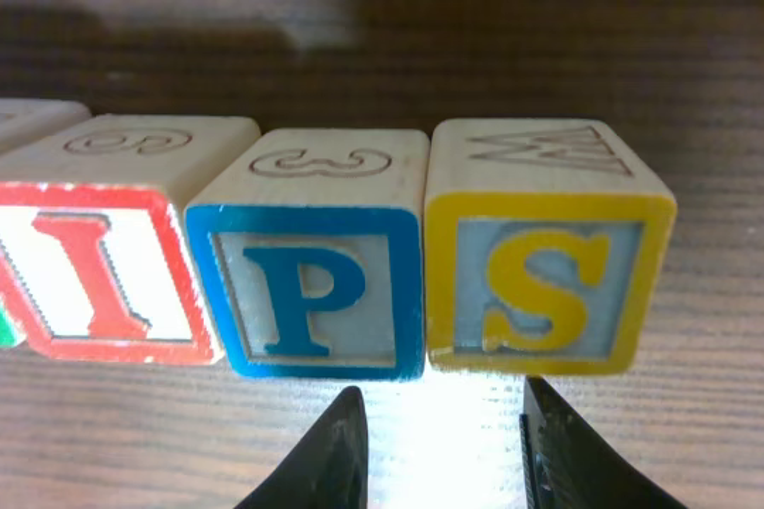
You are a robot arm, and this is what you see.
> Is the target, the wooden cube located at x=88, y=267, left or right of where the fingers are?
left
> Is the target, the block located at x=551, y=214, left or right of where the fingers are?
right
